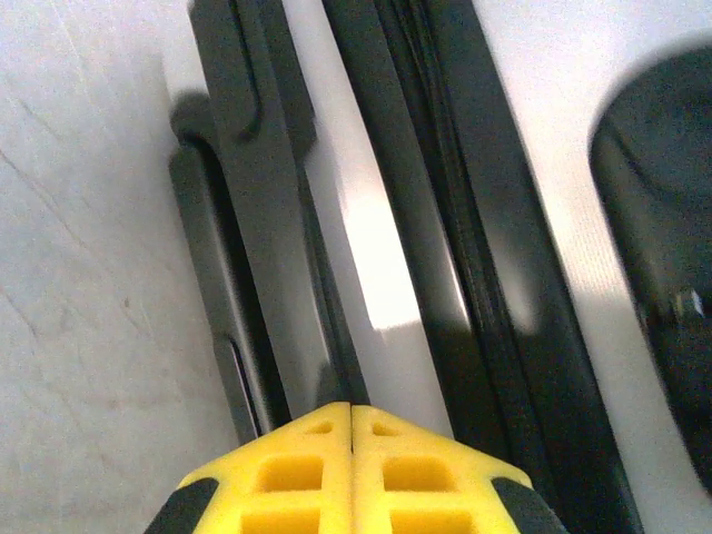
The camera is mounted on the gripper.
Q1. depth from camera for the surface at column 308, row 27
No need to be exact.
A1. 118 millimetres

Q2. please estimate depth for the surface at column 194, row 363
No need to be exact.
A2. 146 millimetres

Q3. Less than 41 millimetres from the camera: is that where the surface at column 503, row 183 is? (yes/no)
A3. no

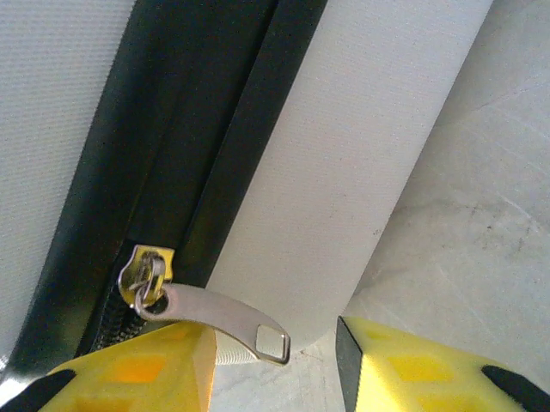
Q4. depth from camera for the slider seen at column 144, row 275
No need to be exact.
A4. 74 millimetres

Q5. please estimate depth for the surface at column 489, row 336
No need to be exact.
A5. 113 millimetres

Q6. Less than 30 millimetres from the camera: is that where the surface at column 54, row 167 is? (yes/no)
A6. no

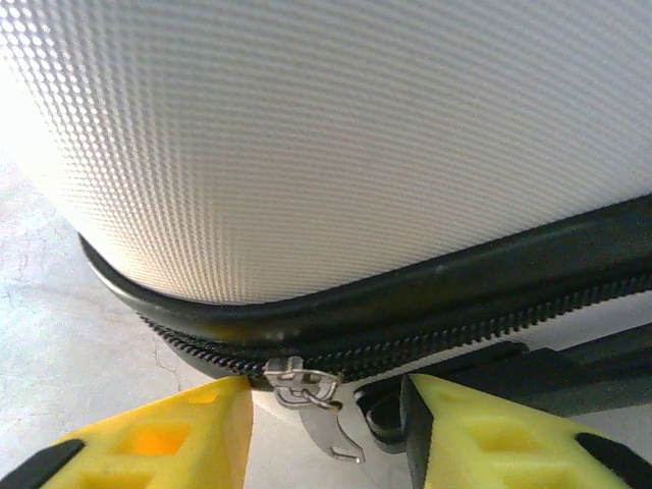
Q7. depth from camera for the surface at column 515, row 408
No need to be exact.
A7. 72 millimetres

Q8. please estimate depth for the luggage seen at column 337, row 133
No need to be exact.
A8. 54 millimetres

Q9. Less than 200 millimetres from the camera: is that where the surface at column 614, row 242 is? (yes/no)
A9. yes

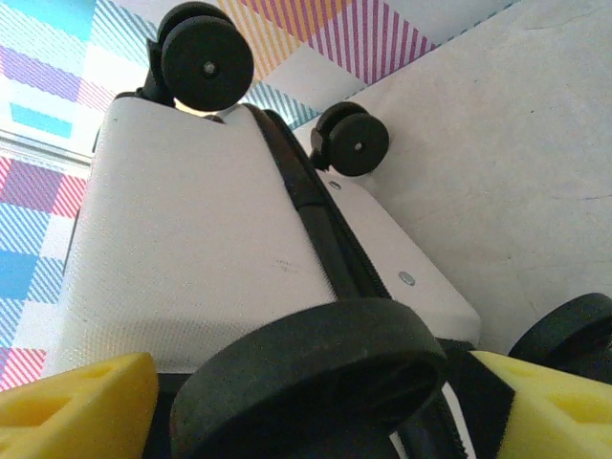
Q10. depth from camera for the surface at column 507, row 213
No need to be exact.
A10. 239 millimetres

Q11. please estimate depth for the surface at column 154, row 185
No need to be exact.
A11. 156 millimetres

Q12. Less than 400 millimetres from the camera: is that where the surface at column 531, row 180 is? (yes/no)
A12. yes

